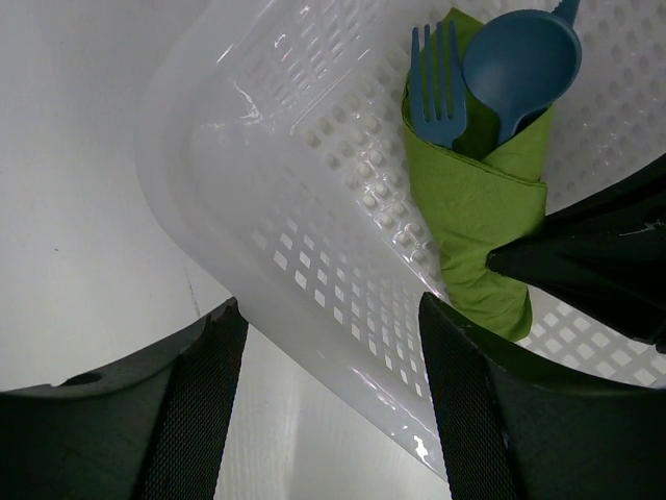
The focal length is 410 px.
(1) How far is pixel [429, 99] from where the picture was taken (millimeters)? A rough figure will do. Digits only.
Solution: 179
(2) Compare the depth of pixel [393, 210] and pixel [456, 120]; which is closer to the camera?
Solution: pixel [456, 120]
(3) which is nearer, pixel [382, 126] or pixel [415, 107]
Solution: pixel [415, 107]
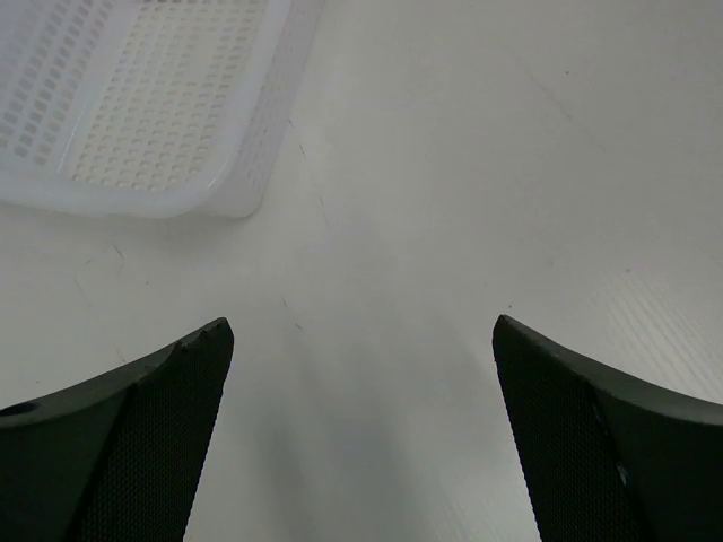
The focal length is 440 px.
(4) How far is pixel [664, 36] from where the picture was taken (millimeters)? A rough figure will do. Digits only.
Solution: 290
(5) Compare the depth of pixel [253, 252] and pixel [114, 19]; which is closer to the camera?
Solution: pixel [253, 252]
(6) which is nearer, pixel [612, 305] or pixel [214, 26]
Solution: pixel [612, 305]
